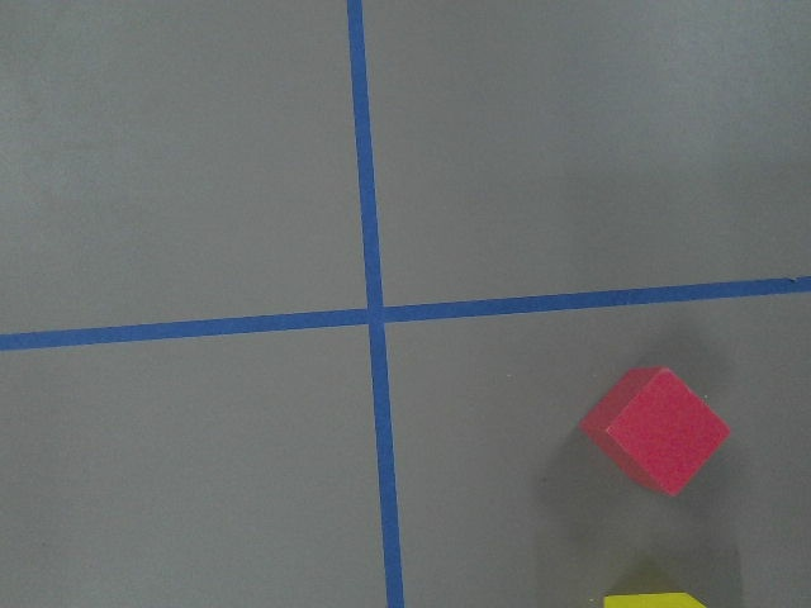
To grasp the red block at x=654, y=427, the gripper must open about 6.4 centimetres.
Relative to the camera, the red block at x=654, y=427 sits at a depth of 31.4 centimetres.
